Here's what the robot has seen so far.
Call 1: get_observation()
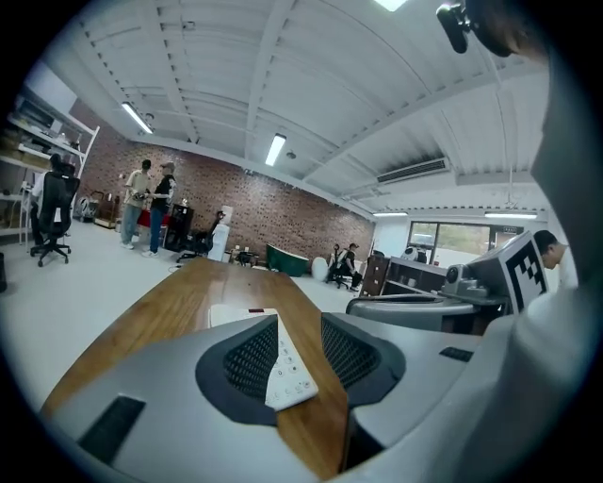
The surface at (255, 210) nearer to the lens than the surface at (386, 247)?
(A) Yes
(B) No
A

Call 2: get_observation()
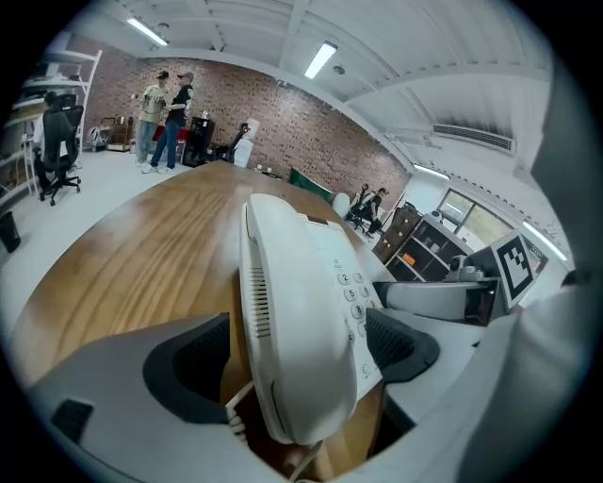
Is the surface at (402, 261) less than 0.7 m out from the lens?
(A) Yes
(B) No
B

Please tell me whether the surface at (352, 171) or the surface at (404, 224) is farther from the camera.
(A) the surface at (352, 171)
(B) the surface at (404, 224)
A

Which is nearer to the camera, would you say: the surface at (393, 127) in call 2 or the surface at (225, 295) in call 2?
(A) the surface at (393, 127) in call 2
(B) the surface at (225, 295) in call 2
B

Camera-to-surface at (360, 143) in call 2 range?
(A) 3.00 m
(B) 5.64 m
A

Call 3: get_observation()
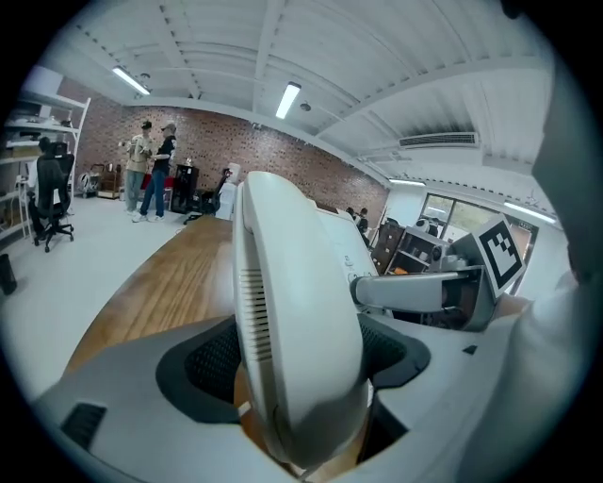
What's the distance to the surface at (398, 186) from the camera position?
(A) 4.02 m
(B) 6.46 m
A

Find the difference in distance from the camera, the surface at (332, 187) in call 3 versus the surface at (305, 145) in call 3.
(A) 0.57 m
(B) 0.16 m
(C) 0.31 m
A

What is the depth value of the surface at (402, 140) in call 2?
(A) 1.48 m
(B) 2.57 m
B

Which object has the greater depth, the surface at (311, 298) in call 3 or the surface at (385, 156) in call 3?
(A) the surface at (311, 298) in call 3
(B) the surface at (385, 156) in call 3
B

